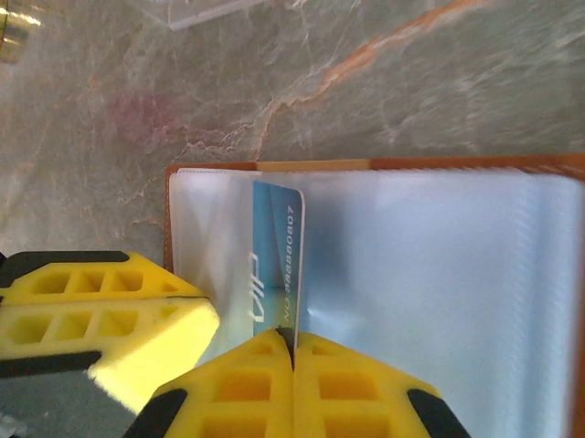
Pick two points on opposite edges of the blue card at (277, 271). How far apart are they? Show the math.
True size ≈ 3.7 cm
Opposite edges: (277, 325), (279, 186)
Size in pixels = √((279 - 277)² + (325 - 186)²) = 139 px
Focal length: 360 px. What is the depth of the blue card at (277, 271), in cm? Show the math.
Depth = focal length × true size / size in pixels = 360 × 3.7 / 139 = 9.6 cm
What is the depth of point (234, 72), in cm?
13.8
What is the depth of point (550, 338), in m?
0.07
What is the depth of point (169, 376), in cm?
11.3
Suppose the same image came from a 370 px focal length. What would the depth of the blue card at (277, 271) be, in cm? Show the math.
Depth = focal length × true size / size in pixels = 370 × 3.7 / 139 = 9.8 cm
